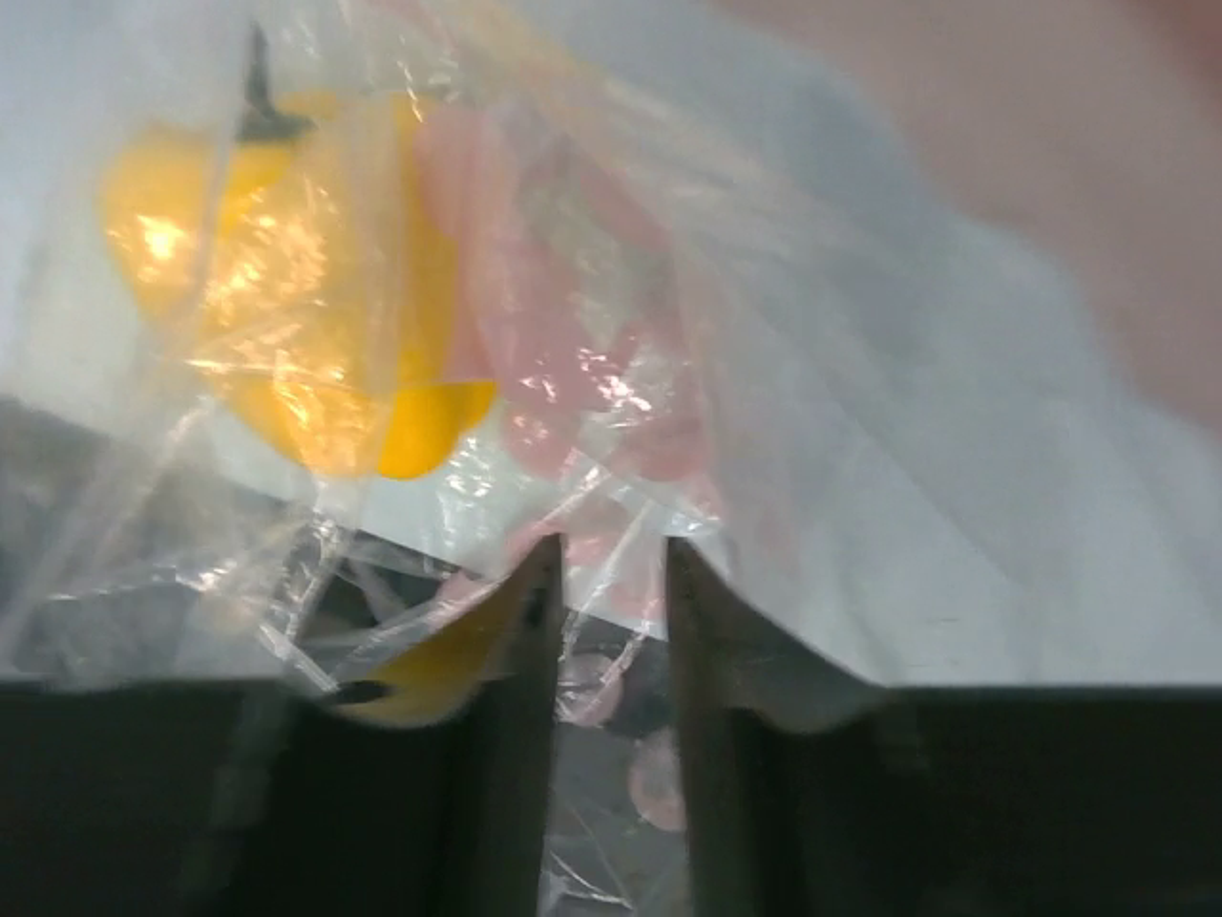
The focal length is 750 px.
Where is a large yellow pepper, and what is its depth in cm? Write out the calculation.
Pixel: (319, 325)
Edges: (259, 141), (338, 473)
Size in pixels = √((338 - 259)² + (473 - 141)²) = 341 px
Actual size ≈ 9.5 cm
Distance = focal length · actual size / size in pixels = 750 · 9.5 / 341 = 20.9 cm
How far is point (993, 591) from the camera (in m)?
0.187
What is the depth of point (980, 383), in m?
0.171
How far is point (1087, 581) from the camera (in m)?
0.178
